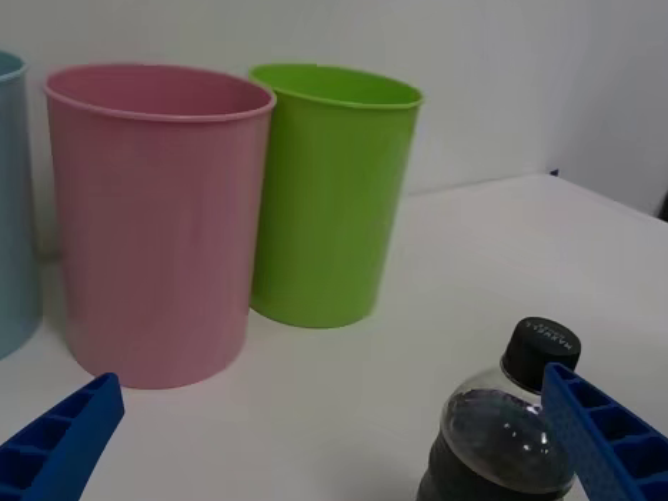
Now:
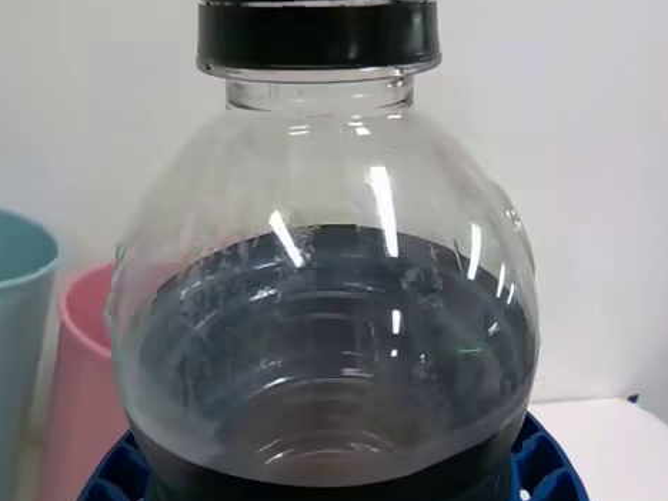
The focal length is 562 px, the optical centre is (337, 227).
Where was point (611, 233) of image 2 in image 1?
[519, 13]
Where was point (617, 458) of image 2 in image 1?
[540, 211]
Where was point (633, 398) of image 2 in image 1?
[554, 173]
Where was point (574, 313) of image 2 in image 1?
[494, 95]
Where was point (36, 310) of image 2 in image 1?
[18, 109]
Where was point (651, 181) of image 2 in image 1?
out of view
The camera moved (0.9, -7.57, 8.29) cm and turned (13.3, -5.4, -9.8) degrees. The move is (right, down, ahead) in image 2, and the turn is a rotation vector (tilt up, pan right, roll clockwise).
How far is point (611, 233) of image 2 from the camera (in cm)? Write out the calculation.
Match in image 1: (519, 13)
Lens distortion: small
With the camera's turn undone = (519, 13) rotated by (-13.3, 5.4, 9.8) degrees = (591, 184)
Disparity in y = 184 - 233 = -49 px
Pixels from centre = 184 - 227 = -43 px
Depth = (focal length * move down - pixels from centre * move ahead) / disparity = (562 * (-7.57) - (-43) * 8.29) / (-49) = (-4254.34 - (-356.47)) / (-49) = -3897.87 / (-49) = 79.5 cm
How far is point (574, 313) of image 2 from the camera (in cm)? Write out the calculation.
Match in image 1: (494, 95)
Lens distortion: small
With the camera's turn undone = (494, 95) rotated by (-13.3, 5.4, 9.8) degrees = (558, 258)
Disparity in y = 258 - 313 = -55 px
Pixels from centre = 258 - 227 = 31 px
Depth = (focal length * move down - pixels from centre * move ahead) / disparity = (562 * (-7.57) - 31 * 8.29) / (-55) = (-4254.34 - 256.99) / (-55) = -4511.33 / (-55) = 82.0 cm
